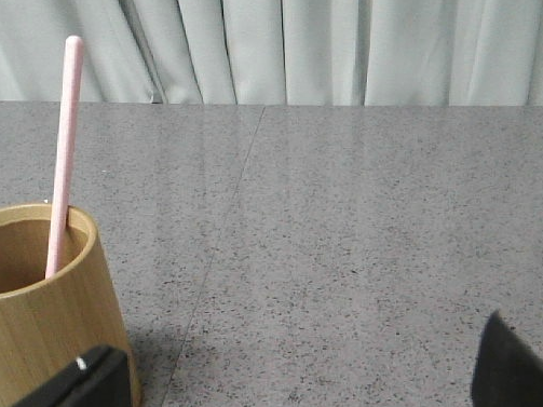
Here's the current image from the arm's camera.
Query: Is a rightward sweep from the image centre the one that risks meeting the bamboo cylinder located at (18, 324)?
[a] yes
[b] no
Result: b
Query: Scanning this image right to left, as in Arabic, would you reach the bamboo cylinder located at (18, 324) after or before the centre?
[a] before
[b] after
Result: b
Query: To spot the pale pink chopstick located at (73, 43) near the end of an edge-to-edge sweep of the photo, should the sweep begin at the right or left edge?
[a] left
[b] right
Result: b
